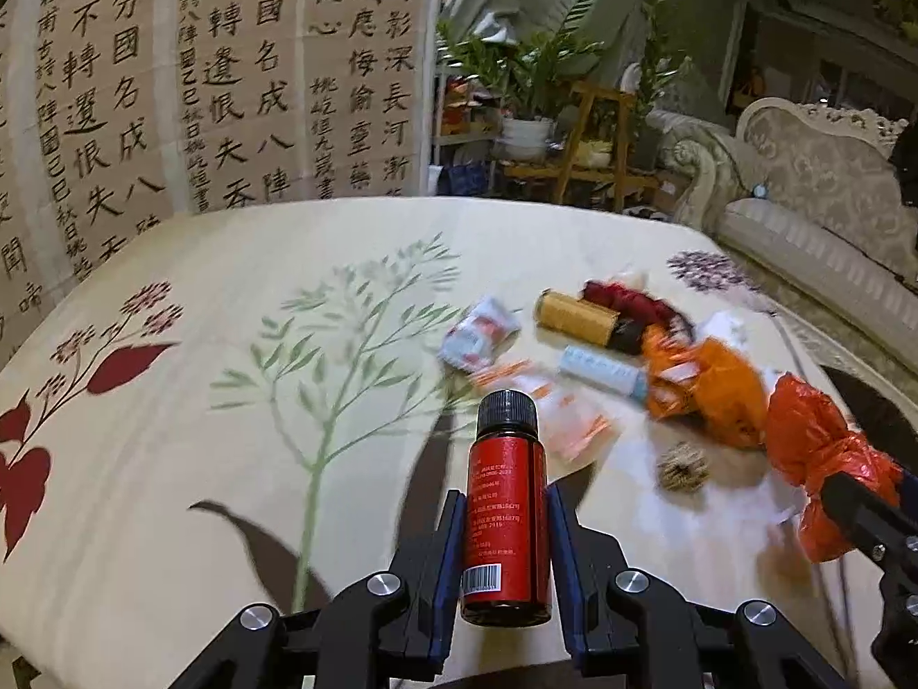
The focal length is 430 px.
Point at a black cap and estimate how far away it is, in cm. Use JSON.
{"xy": [507, 413], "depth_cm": 12.7}
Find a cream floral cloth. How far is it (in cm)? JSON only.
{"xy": [190, 417], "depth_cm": 19.1}
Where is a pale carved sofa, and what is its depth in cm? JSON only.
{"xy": [839, 207], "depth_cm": 138.4}
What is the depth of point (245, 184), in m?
0.693
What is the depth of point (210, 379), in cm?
21.4
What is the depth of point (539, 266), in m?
0.347
